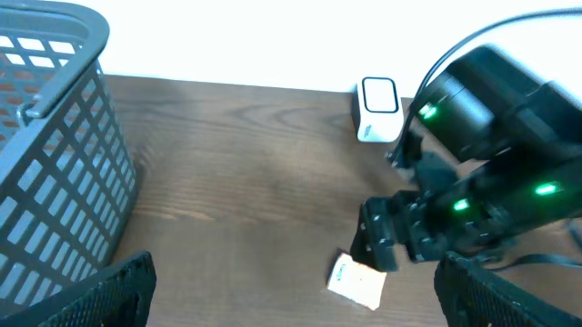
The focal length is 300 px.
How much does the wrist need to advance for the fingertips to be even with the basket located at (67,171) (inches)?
That'd be 7.2 inches.
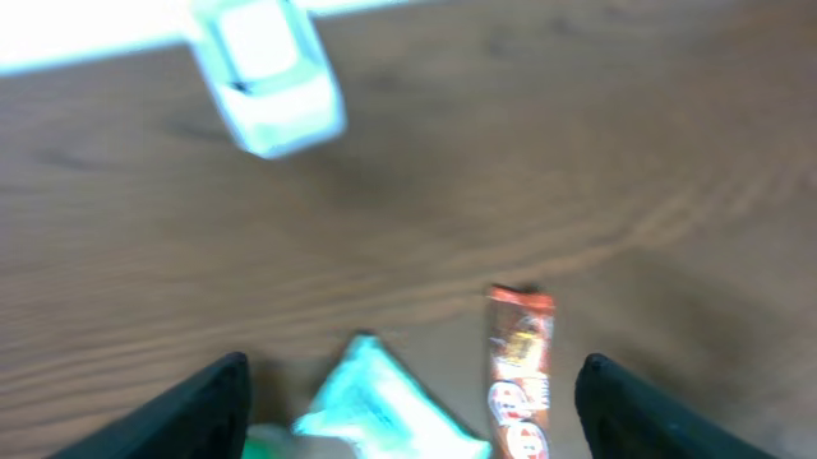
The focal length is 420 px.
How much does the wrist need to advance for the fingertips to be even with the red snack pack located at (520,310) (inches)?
That'd be 9.1 inches.
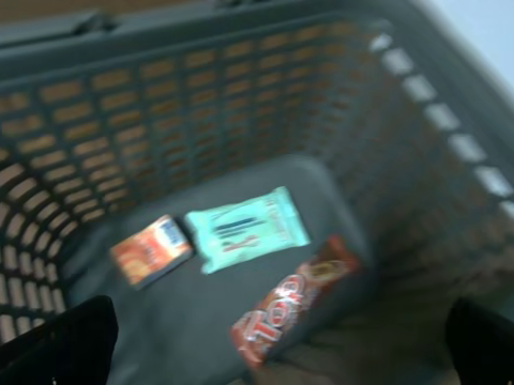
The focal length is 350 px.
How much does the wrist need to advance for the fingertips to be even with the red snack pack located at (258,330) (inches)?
That'd be 8.0 inches.
